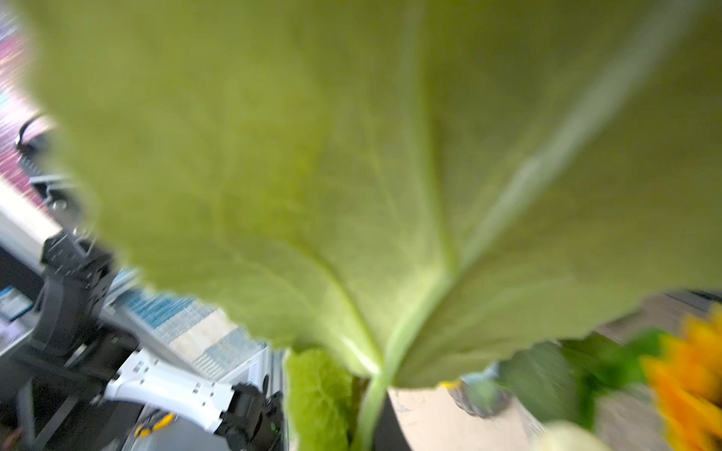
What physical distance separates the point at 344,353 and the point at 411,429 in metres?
0.506

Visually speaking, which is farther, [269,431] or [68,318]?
[269,431]

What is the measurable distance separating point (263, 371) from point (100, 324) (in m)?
0.423

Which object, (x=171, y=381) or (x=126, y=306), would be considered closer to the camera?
(x=171, y=381)

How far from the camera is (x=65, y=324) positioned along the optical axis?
377 millimetres

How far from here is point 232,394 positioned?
1.654 feet

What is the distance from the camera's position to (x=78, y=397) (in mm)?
415

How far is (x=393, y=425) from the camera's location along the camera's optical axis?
0.062 metres

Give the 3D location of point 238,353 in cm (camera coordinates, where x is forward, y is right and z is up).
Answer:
(84.1, -39.2, -40.4)

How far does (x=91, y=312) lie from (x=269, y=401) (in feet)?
1.337

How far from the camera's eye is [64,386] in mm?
402

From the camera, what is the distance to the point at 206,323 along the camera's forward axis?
783 millimetres

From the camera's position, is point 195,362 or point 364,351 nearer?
point 364,351

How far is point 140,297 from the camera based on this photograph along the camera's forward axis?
715mm

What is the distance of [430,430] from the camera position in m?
0.429

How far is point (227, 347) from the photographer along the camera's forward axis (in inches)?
32.48

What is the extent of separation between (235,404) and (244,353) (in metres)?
0.382

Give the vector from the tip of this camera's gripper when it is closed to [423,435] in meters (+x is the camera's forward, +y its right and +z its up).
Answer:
(0.334, 0.112, -0.285)

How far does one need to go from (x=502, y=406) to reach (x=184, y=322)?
83.5 centimetres

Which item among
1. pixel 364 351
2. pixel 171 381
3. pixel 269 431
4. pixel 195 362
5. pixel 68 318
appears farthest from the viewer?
pixel 195 362

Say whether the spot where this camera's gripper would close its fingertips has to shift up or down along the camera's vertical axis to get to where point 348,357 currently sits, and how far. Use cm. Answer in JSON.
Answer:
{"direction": "up", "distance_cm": 2.2}

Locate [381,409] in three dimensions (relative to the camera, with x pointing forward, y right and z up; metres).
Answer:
(0.067, 0.006, -0.046)

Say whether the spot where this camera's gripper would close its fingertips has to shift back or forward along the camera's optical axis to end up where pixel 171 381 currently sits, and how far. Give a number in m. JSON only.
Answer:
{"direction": "forward", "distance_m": 0.367}

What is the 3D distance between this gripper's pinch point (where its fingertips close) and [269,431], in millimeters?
621

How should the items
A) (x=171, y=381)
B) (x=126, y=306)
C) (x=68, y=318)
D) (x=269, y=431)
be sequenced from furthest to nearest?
(x=126, y=306) → (x=269, y=431) → (x=171, y=381) → (x=68, y=318)

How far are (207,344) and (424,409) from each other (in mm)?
692

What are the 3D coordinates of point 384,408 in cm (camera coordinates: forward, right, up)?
(6.7, 0.7, -4.6)
